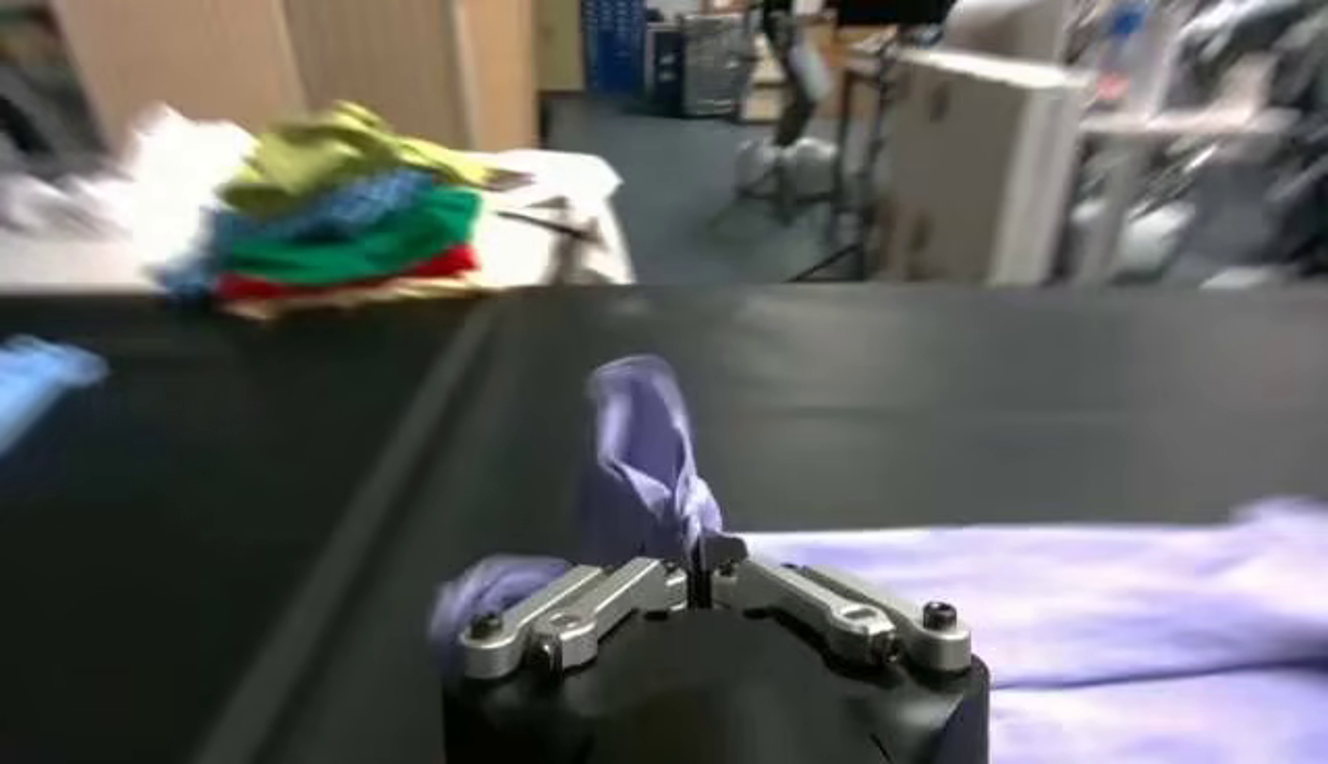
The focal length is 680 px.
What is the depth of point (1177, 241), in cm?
278.0
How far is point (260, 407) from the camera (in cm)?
45.5
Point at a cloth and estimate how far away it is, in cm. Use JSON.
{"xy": [430, 227], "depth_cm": 60.3}
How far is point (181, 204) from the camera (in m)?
0.806
